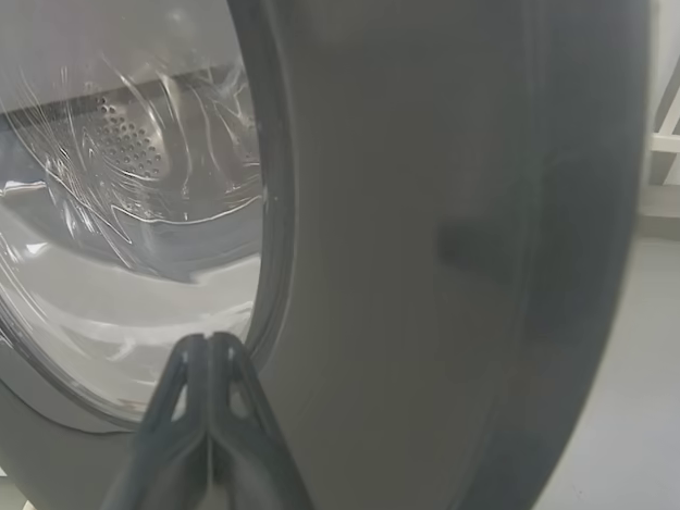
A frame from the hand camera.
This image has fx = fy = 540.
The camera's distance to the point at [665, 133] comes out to 131.4 cm.
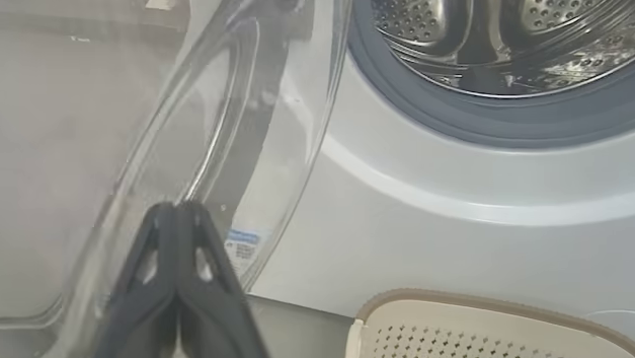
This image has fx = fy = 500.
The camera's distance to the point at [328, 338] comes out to 65.9 cm.
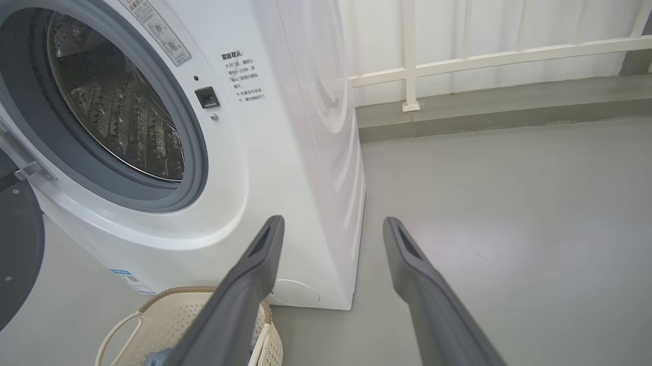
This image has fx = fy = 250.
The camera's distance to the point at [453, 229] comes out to 60.9 cm.
